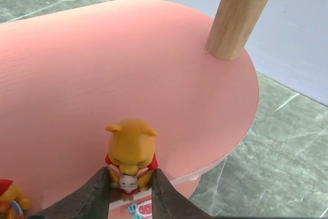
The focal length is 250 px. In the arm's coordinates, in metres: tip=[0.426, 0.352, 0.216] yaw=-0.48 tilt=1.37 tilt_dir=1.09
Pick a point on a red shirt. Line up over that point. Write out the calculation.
Red shirt: at (153, 164)
Spot straight below the gripper: (130, 174)
Error right in the image ≈ 0.012 m
Error up in the image ≈ 0.001 m
Image right, in the arm's axes = (cos(yaw), sin(yaw)) = (cos(-0.48), sin(-0.48)) = (0.887, -0.462)
Image up, in the arm's axes = (-sin(yaw), cos(yaw)) = (0.462, 0.887)
Move = error right × image right + error up × image up = 0.012 × (0.887, -0.462) + 0.001 × (0.462, 0.887) = (0.011, -0.005) m
Target = tip + move = (0.426, 0.352) + (0.011, -0.005) = (0.437, 0.347) m
Distance to move = √(0.011² + (-0.005)²) = 0.012 m
Already lined up (within 0.02 m)? 0.012 < 0.02, so yes
